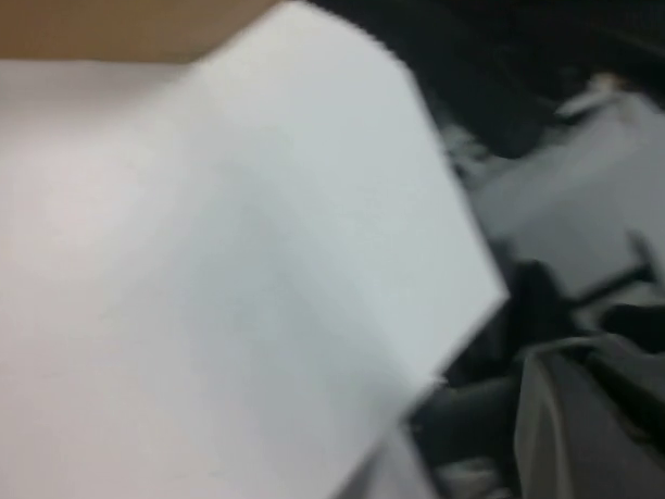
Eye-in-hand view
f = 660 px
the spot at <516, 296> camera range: 142.2 cm
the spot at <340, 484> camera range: 45.4 cm
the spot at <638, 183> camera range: 223.5 cm
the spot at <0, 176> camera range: 33.9 cm
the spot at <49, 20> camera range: 34.2 cm
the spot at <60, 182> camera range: 36.5 cm
